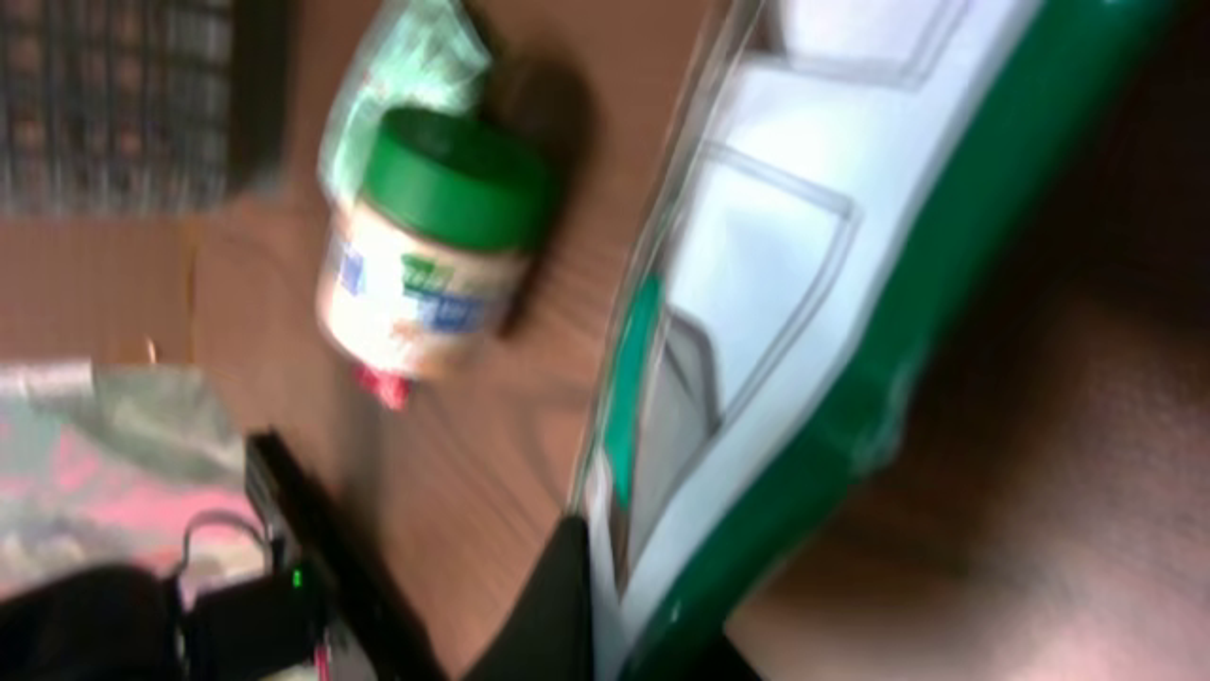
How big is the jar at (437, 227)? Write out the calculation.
Physical span ~ 9.6 cm
Edges: (367, 365), (488, 128)
Span in pixels = sqrt((488 - 367)**2 + (365 - 128)**2) = 266 px
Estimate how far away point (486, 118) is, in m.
0.266
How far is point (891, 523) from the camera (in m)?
0.146
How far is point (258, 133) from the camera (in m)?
0.448
